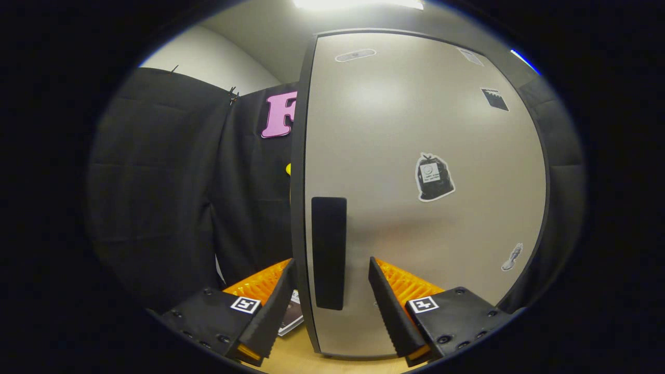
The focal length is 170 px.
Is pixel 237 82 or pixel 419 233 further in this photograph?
pixel 237 82

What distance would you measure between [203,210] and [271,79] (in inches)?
87.34

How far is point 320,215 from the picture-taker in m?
0.155

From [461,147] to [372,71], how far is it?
0.518 ft

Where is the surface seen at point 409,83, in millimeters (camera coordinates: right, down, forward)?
(95, -153, 151)

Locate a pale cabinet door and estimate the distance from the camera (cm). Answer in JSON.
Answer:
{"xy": [415, 156], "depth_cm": 15.1}

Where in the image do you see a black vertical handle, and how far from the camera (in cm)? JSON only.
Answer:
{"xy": [329, 251], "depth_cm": 14.9}

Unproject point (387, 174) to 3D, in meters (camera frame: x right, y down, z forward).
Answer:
(0.054, -0.019, 0.159)

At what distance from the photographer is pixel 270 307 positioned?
0.065 metres

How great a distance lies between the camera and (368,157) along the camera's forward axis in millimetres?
164

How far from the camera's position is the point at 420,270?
0.145 meters

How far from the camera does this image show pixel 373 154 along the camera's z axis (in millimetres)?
163

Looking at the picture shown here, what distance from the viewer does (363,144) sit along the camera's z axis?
0.541 feet

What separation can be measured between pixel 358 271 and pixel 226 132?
1045mm

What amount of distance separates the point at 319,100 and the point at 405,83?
0.114m

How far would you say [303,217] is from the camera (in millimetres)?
170

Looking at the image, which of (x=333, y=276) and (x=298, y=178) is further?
(x=298, y=178)

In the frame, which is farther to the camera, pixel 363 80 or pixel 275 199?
pixel 275 199

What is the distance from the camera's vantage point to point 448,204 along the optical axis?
0.141 meters
